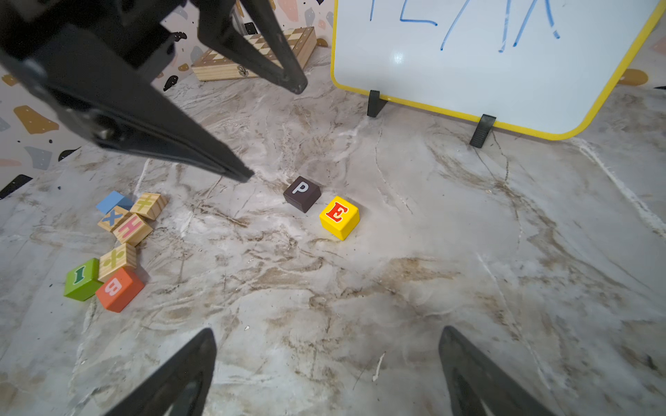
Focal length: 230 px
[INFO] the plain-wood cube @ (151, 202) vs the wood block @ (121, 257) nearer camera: The wood block.
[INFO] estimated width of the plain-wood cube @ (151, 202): 3.3 cm.
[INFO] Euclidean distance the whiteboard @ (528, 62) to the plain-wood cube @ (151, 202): 43.1 cm.
